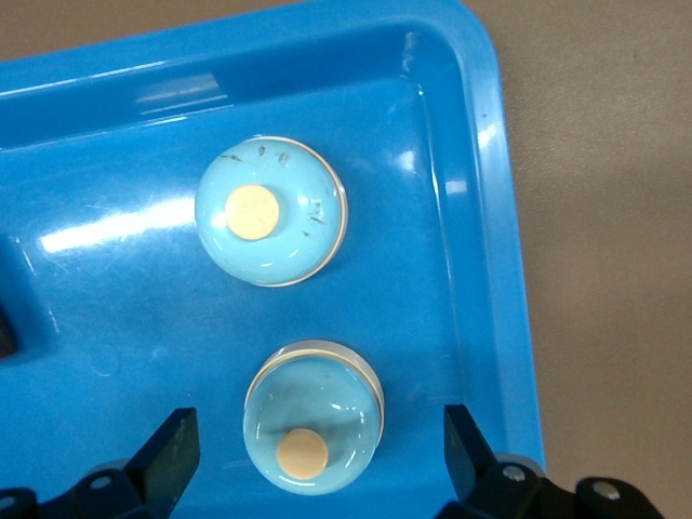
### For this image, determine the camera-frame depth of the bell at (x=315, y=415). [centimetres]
I'd say 16 centimetres.

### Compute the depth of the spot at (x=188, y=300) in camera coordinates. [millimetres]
Looks like 199 millimetres.

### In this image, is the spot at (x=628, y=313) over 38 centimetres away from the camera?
No.

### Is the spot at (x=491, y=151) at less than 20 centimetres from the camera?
Yes.

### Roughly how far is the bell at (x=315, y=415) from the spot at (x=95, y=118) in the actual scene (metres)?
approx 0.16 metres

